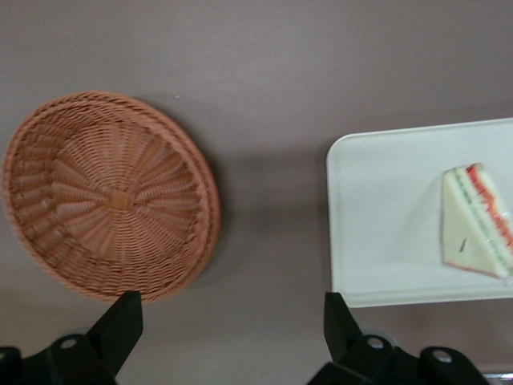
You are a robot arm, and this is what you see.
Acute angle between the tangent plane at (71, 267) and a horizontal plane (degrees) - 57 deg
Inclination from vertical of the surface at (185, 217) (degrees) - 87 deg
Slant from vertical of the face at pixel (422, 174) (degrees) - 90 deg
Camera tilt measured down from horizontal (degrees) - 74 deg
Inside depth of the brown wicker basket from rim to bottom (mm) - 46mm
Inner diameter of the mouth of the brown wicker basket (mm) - 270mm
